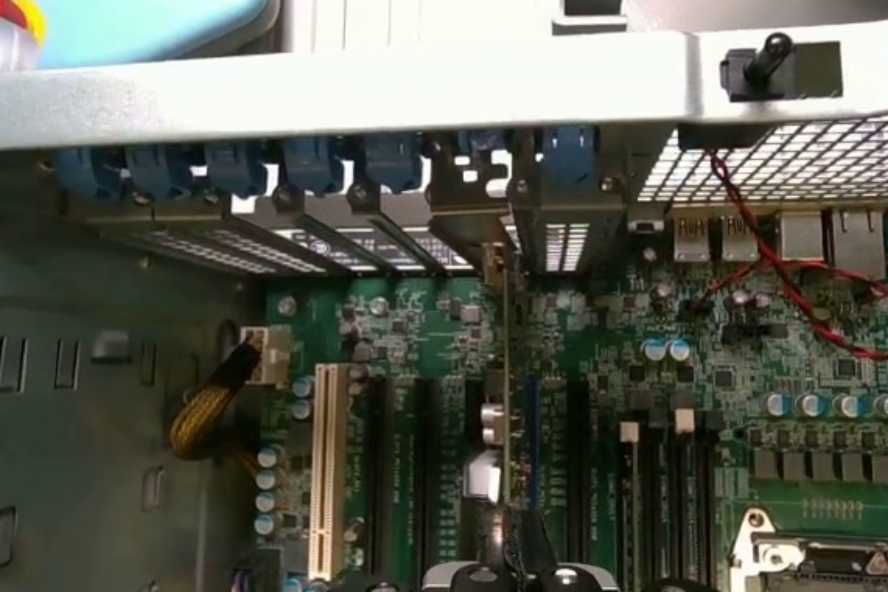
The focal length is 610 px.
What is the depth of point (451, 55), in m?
0.11
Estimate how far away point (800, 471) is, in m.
0.23
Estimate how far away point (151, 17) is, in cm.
26.7
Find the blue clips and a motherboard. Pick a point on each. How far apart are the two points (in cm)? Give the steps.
Blue clips: at (324, 163), depth ≈ 14.4 cm
Motherboard: at (699, 384), depth ≈ 24.3 cm
Gap in the image plane ≈ 14.3 cm
Depth gap = 24.3 - 14.4 = 9.9 cm
Distance = √(gap in the image plane² + depth gap²) = √(14.3² + 9.9²) = 17.4 cm
